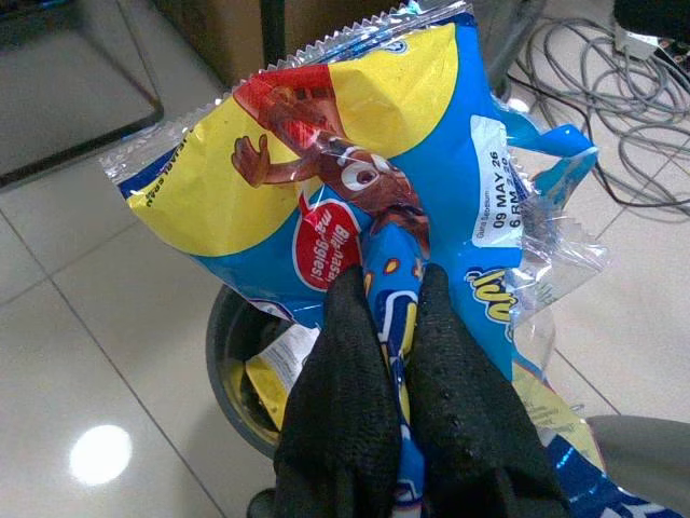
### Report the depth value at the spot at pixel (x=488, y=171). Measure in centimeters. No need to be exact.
10 centimeters

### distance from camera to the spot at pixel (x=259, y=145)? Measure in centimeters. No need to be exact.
9 centimeters

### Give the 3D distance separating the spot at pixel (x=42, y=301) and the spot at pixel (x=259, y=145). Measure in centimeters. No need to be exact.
73 centimeters

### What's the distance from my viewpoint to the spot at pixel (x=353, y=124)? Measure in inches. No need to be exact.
4 inches

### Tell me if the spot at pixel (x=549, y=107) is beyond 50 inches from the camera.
No

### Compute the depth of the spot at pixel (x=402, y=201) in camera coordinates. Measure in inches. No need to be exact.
4 inches

